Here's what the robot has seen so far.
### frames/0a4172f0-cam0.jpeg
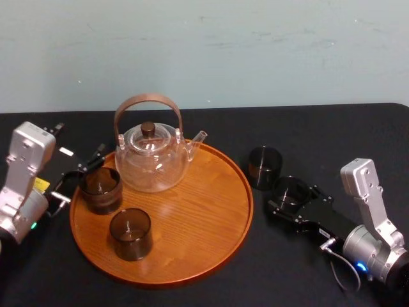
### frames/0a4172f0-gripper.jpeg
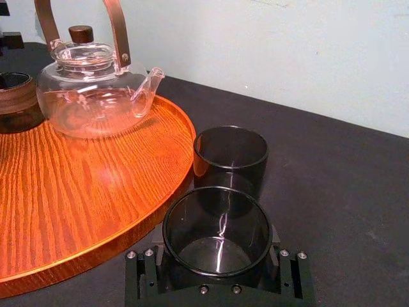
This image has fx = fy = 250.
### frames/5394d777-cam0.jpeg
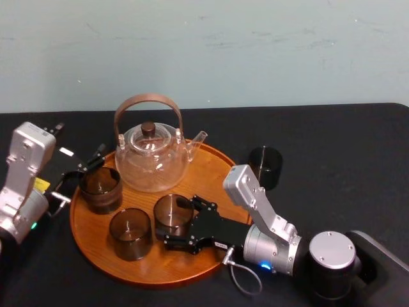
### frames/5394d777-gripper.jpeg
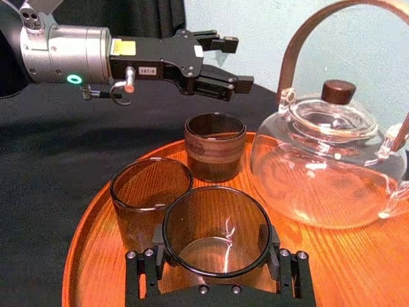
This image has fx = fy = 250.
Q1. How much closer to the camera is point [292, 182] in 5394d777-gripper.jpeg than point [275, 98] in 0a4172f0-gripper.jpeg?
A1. 20.2 centimeters

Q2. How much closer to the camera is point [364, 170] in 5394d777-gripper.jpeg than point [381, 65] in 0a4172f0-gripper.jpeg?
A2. 11.6 centimeters

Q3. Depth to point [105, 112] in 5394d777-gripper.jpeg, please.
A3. 48.4 centimeters

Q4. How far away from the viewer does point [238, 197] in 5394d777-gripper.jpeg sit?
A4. 18.5 centimeters

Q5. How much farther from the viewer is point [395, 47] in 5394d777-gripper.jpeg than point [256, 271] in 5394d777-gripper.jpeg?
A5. 21.4 centimeters

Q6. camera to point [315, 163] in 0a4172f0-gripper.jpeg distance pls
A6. 30.1 centimeters

